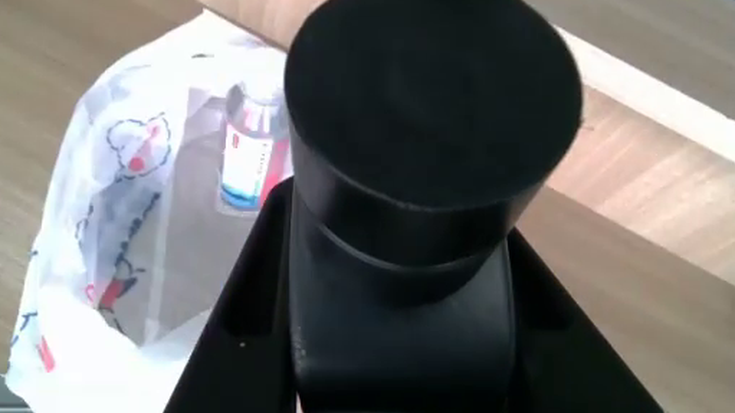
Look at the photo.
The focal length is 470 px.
In this photo, of the spot at <676, 383> and the spot at <227, 395>, the one closer to the camera is the spot at <227, 395>.
The direct distance between the spot at <153, 220> and the spot at <227, 395> works out to 409 millimeters.
The spot at <49, 66> is more remote from the camera than the spot at <390, 287> by 431 millimeters.
The spot at <49, 66> and the spot at <599, 134> sit about 619 millimeters from each other.
Looking at the spot at <153, 220> and the spot at <111, 0>, the one further back is the spot at <111, 0>.
